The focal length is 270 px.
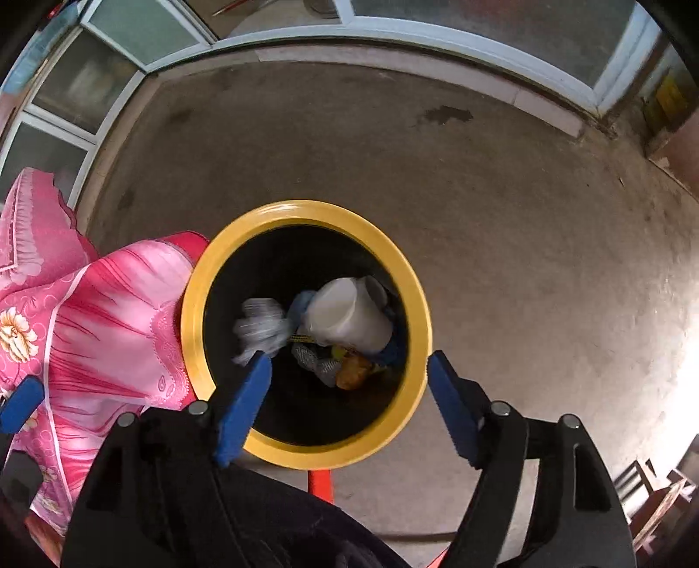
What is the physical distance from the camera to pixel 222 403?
0.079 metres

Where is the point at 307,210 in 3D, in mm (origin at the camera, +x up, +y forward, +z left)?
(74, 260, 41)

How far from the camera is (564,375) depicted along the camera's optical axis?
0.391 m

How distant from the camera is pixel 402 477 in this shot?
1.462 feet

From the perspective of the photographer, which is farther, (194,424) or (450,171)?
(450,171)

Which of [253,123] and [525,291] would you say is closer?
[525,291]

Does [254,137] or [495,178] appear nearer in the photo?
[495,178]

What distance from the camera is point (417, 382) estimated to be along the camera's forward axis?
8.72 inches

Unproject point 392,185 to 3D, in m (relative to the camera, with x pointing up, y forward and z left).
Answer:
(0.198, 0.514, -0.088)

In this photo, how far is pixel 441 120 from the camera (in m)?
0.502

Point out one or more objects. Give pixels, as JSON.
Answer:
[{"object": "crumpled white tissue", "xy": [260, 327]}]

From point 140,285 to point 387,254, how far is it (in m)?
0.244

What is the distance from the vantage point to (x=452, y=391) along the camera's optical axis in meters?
0.088

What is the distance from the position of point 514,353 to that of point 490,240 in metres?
0.220

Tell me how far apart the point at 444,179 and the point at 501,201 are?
12.4 centimetres

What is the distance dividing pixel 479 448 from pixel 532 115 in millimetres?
730

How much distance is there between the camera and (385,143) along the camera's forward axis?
52.7 cm

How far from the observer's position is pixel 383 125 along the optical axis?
0.533 metres
